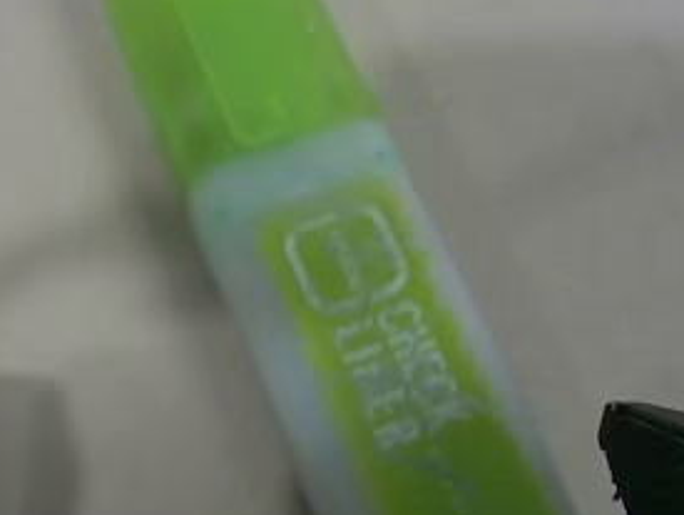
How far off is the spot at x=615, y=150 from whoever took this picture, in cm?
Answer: 13.5 centimetres.
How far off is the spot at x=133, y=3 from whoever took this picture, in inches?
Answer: 4.7 inches.
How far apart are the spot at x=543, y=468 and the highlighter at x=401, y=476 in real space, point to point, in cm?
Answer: 1.5 centimetres.
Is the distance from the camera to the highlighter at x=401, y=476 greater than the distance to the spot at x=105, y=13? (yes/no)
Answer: No.
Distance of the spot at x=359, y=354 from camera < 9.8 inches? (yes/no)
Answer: Yes.
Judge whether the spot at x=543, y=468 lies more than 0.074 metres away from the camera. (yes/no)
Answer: Yes.
